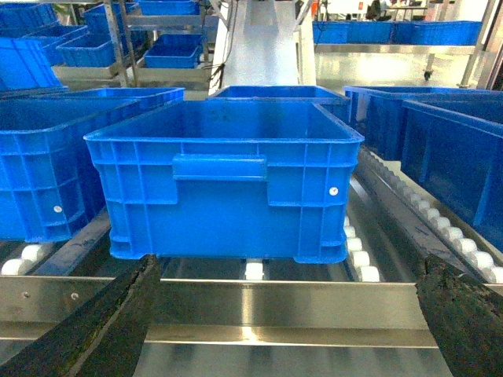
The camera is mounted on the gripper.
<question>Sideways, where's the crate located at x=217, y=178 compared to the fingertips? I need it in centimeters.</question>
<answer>The side offset from the fingertips to the crate located at x=217, y=178 works out to 5.6 cm left.</answer>
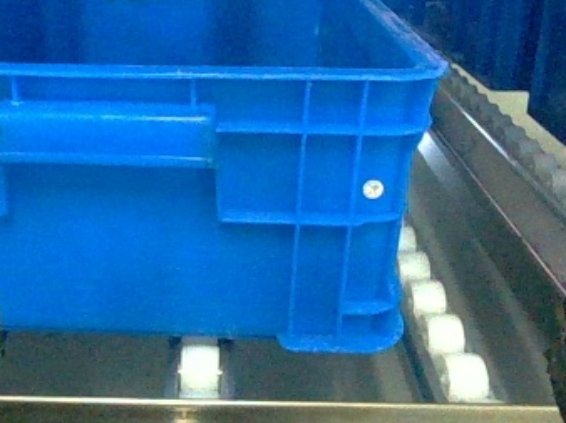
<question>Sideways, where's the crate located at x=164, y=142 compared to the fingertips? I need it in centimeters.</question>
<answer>The side offset from the fingertips to the crate located at x=164, y=142 works out to 3.2 cm left.</answer>
